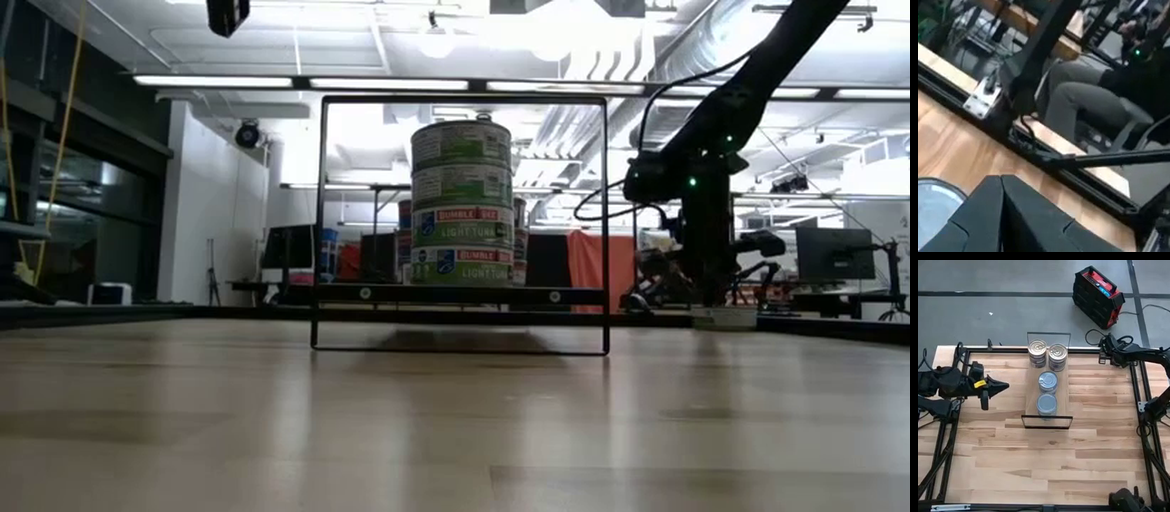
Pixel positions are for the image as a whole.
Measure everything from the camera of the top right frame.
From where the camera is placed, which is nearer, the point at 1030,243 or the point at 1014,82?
the point at 1030,243

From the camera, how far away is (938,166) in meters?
0.58

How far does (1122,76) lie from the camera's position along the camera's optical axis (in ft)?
6.90

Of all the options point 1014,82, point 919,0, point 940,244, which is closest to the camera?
point 940,244

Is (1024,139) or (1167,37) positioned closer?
(1024,139)

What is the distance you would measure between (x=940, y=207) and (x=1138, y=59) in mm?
1737

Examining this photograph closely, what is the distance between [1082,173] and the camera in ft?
2.66

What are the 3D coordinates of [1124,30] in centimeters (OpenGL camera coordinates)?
(40.8, 49.8, -201.4)

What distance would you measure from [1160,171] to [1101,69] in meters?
1.32

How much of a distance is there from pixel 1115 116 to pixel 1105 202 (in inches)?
51.72

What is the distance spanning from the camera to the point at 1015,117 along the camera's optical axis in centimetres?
75.6

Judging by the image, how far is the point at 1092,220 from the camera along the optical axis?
735 mm

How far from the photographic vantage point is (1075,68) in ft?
6.95

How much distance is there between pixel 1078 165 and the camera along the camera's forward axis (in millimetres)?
760

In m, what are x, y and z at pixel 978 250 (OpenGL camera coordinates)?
(-0.011, -0.022, -0.061)

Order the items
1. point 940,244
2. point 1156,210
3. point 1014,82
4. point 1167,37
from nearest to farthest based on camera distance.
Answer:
point 940,244 → point 1014,82 → point 1156,210 → point 1167,37

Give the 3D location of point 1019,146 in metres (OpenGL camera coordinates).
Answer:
(-0.052, -0.043, -0.754)

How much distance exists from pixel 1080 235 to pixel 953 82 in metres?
0.75

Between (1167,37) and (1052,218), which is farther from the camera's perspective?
(1167,37)

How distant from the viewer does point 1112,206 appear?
79.0 centimetres

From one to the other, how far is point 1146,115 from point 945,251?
2.15 metres

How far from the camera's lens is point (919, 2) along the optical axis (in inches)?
19.74

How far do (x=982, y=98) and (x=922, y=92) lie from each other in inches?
5.32
